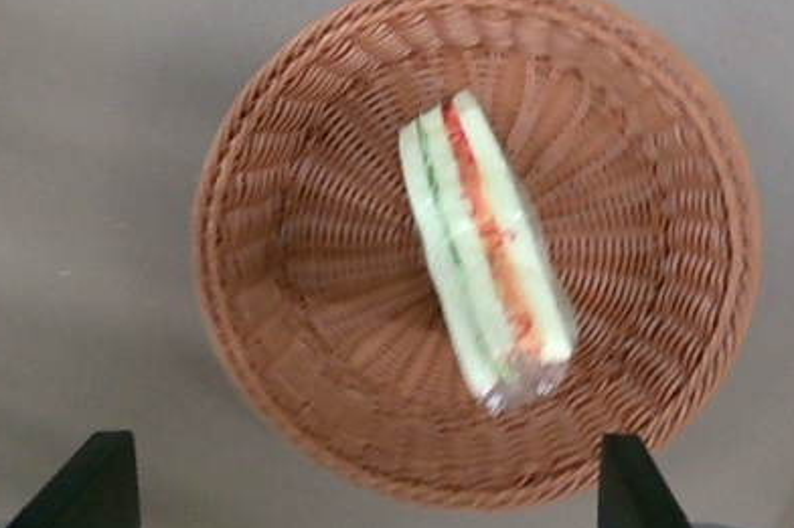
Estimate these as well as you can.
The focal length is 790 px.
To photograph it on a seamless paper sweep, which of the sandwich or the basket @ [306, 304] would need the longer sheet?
the basket
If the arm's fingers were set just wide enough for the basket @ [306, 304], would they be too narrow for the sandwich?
no
